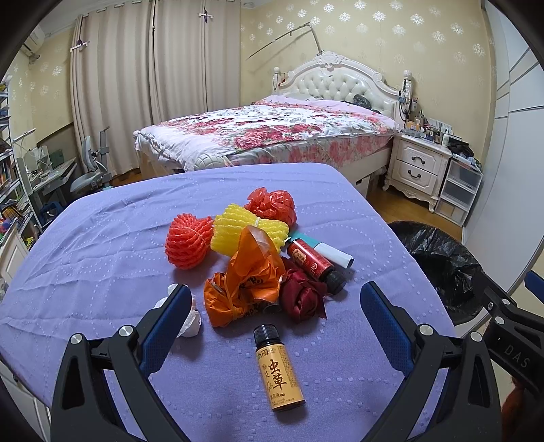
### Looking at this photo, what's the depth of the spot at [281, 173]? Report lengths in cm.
42.9 centimeters

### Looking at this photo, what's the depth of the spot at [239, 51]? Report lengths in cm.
230.9 centimeters

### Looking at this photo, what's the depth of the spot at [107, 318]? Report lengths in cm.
15.7 centimeters

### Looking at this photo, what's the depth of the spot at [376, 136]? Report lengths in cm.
122.4 centimeters

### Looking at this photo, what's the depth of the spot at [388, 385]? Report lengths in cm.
11.4 centimeters

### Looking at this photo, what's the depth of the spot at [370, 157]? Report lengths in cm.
130.4 centimeters

